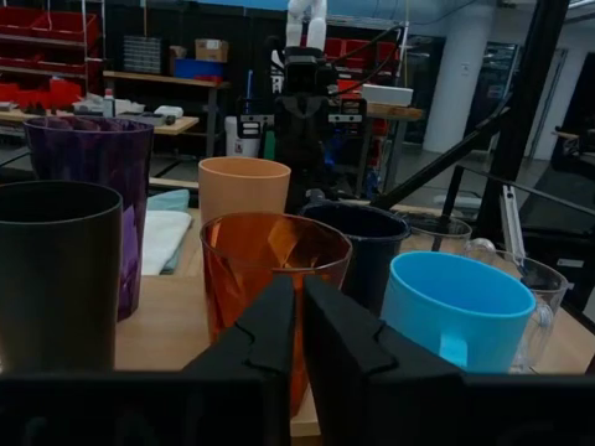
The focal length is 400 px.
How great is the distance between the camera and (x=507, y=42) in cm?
536.6

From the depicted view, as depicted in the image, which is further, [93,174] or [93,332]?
[93,174]

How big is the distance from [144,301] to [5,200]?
0.180m

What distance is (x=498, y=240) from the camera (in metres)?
0.748

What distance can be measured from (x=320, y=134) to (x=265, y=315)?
0.520 meters

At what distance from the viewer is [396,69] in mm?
4769

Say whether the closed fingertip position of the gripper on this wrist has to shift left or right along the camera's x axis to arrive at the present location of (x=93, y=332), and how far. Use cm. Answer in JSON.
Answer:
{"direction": "left", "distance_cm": 11.2}

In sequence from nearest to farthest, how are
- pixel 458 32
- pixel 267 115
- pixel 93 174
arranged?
pixel 93 174, pixel 267 115, pixel 458 32

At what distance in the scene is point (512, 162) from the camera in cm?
73.1

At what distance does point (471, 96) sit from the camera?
542.7 cm

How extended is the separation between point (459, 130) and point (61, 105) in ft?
15.811

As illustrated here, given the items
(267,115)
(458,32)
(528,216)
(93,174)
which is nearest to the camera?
(93,174)

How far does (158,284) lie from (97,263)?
212 mm

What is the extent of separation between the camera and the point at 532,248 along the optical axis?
2.535ft

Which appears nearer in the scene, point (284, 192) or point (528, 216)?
point (284, 192)

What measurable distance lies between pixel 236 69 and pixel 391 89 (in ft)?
11.018

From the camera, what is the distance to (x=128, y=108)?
100.31 inches

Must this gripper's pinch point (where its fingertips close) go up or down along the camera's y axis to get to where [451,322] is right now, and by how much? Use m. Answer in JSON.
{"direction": "down", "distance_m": 0.038}

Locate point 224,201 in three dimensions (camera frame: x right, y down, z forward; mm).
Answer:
(-56, -17, 305)

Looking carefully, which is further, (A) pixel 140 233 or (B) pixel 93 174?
(A) pixel 140 233

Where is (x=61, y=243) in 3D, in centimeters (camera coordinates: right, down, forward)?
(-11.2, 1.0, 18.0)

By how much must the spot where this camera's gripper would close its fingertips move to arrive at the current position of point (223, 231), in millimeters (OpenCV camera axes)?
(-50, -15, 152)

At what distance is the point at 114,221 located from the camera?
0.202 meters

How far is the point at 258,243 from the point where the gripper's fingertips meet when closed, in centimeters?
16.8

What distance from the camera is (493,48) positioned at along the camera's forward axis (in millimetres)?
5386

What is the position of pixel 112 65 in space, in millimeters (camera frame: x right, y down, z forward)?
(-2397, -2043, 4996)

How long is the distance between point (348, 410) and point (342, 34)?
5.757 metres
